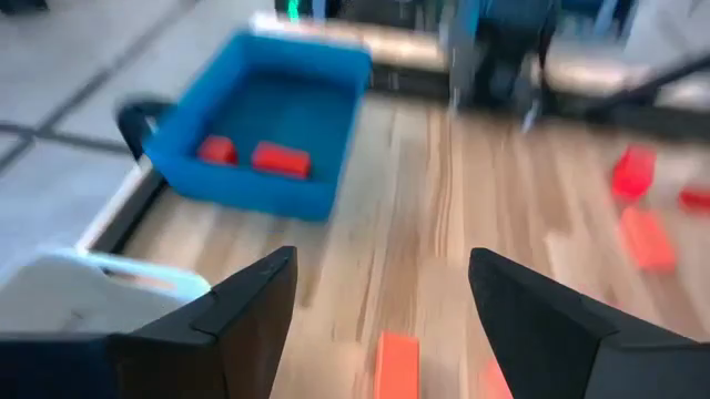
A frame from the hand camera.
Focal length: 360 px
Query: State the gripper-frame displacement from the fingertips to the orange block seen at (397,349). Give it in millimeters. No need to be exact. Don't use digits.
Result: Nineteen millimetres to the right / one hundred thirty-seven millimetres down / one hundred sixteen millimetres forward
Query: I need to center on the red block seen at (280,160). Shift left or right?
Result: Left
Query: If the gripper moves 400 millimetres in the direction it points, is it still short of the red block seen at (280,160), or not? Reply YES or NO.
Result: NO
